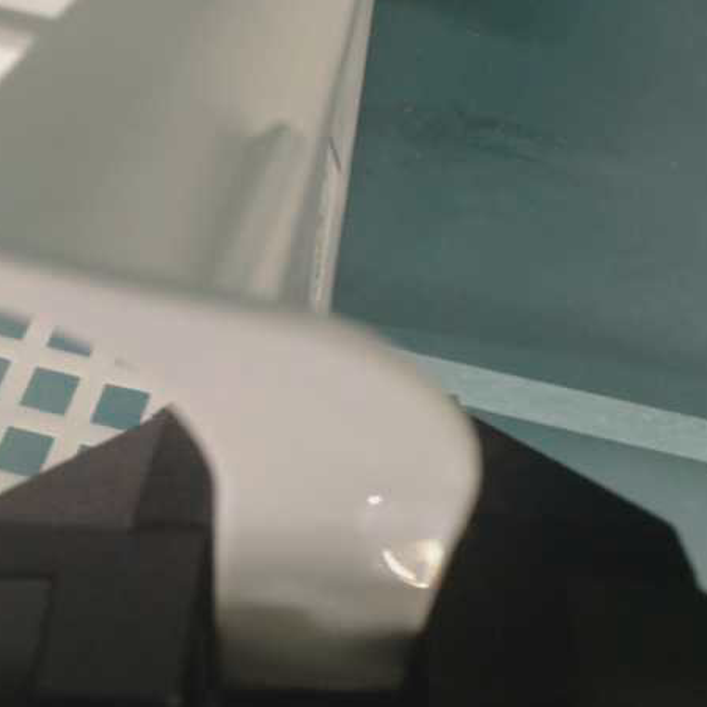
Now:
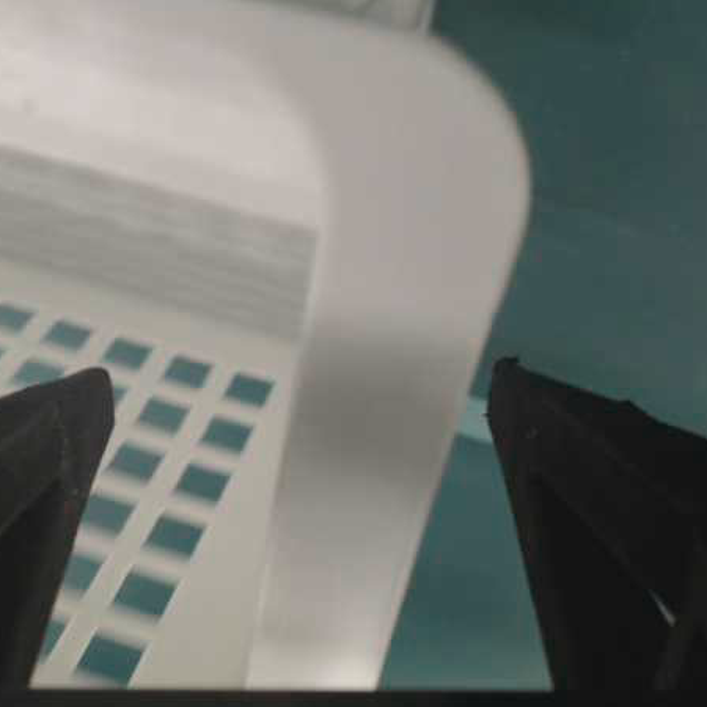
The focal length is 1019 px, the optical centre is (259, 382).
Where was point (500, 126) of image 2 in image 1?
moved
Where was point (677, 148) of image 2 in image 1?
[685, 92]
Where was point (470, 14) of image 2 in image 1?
out of view
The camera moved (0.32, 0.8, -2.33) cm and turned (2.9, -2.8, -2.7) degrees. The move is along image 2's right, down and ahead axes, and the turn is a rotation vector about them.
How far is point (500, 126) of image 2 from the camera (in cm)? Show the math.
Same point in image 1: it moved, so can't triangulate
Depth: about 7.8 cm
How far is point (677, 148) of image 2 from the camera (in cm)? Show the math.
Same point in image 1: (685, 92)
Lens distortion: small
With the camera's turn undone = (685, 92) rotated by (-2.9, 2.8, 2.7) degrees = (751, 163)
Shift in x = 751 - 677 = 74 px
Pixels from centre = 751 - 259 = 492 px
Depth = (focal length * move right - pixels from centre * move ahead) / shift = (1019 * 0.32 - 492 * (-2.33)) / 74 = (326.08 - (-1146.36)) / 74 = 1472.44 / 74 = 19.9 cm
